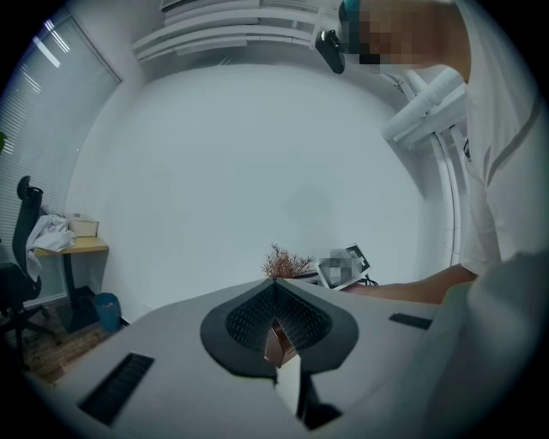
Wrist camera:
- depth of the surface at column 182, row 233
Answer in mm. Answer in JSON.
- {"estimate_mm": 629}
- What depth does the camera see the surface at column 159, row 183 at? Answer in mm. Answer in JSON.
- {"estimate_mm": 645}
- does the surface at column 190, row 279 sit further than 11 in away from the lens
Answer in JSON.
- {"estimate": true}
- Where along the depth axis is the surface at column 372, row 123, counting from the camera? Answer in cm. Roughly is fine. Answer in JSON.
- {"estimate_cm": 81}
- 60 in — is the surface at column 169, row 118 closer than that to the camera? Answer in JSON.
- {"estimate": true}
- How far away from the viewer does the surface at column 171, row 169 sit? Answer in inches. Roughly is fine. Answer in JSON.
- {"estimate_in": 26}
